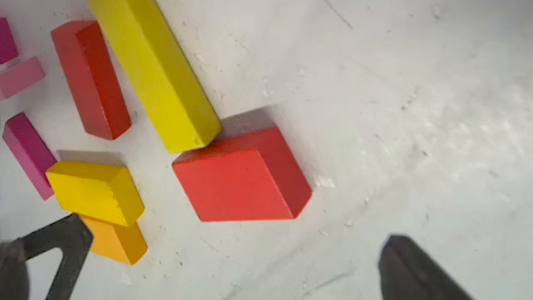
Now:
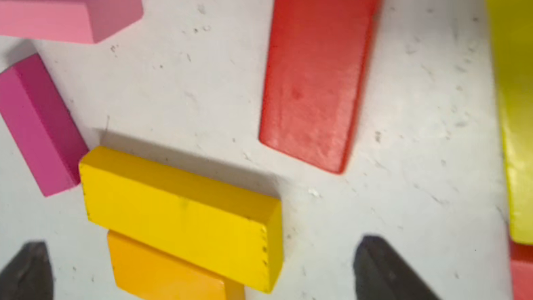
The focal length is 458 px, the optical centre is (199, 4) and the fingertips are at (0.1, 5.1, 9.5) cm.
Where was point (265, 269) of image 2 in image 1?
[120, 210]
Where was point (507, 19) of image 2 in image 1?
[114, 38]
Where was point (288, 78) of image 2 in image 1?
[79, 93]
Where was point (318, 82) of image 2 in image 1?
[86, 91]
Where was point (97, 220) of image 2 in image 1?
[65, 207]
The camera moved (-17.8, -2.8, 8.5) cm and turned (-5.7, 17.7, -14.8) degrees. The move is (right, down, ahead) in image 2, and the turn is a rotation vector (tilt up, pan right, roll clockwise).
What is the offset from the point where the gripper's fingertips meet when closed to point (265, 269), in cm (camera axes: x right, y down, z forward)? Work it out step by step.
In image 1: (120, 210)
Lens distortion: small
With the camera's turn undone = (120, 210) rotated by (5.7, -17.7, 14.8) degrees = (-83, 132)
Shift in x = -83 - 265 = -348 px
Pixels from centre = -83 - 199 = -282 px
Depth = (focal length * move right - pixels from centre * move ahead) / shift = (458 * (-17.8) - (-282) * 8.5) / (-348) = (-8152.4 - (-2397)) / (-348) = -5755.4 / (-348) = 16.5 cm
Right of the camera ~ 2.4 cm
Down from the camera ~ 8.9 cm
From the fingertips = (right, down, depth) - fingertips = (2.4, 8.9, 16.5) - (0.1, 5.1, 9.5) = (2.3, 3.8, 7.0) cm
Between the fingers? no
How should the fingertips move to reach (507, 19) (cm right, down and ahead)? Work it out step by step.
In image 1: (114, 38)
Lens distortion: small
With the camera's turn undone = (114, 38) rotated by (5.7, -17.7, 14.8) degrees = (-46, -51)
Shift in x = -46 - 507 = -553 px
Pixels from centre = -46 - 199 = -245 px
Depth = (focal length * move right - pixels from centre * move ahead) / shift = (458 * (-17.8) - (-245) * 8.5) / (-553) = (-8152.4 - (-2082.5)) / (-553) = -6069.9 / (-553) = 11.0 cm
Right of the camera = (x - centre x) * depth / focal length = (507 - 199) * 11.0 / 458 = 7.4 cm
Down from the camera = (y - centre y) * depth / focal length = (19 - 4) * 11.0 / 458 = 0.4 cm
From the fingertips = (right, down, depth) - fingertips = (7.4, 0.4, 11.0) - (0.1, 5.1, 9.5) = (7.3, -4.7, 1.5) cm
Between the fingers? no
